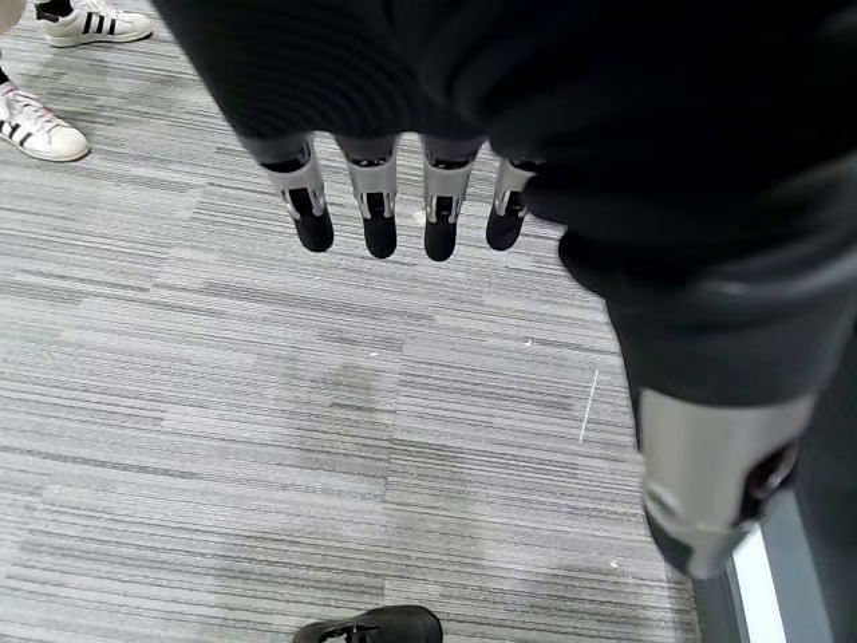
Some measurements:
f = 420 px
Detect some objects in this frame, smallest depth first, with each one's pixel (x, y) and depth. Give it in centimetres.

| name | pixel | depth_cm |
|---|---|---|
| white sneaker | [26, 123] | 87.3 |
| white sneaker | [91, 20] | 110.1 |

